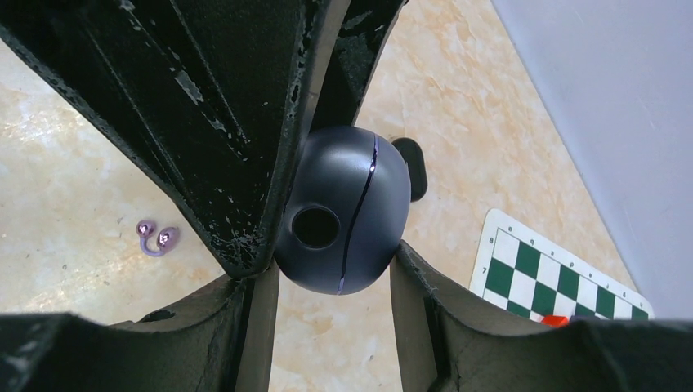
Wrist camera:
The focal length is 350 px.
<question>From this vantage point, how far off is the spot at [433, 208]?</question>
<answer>The estimated depth of the spot at [433, 208] from the camera is 38.6 cm.</answer>
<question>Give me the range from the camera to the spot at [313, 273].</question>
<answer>Along the camera's viewing axis, the spot at [313, 273] is 12.4 cm out.</answer>
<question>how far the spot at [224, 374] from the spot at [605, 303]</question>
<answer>Going straight from the spot at [224, 374] to the spot at [605, 303] covers 55.8 cm.</answer>
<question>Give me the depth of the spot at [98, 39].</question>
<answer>Relative to the camera, the spot at [98, 39] sits at a depth of 6.6 cm.</answer>
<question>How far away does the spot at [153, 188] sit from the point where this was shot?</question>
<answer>By my estimate, the spot at [153, 188] is 27.9 cm from the camera.</answer>
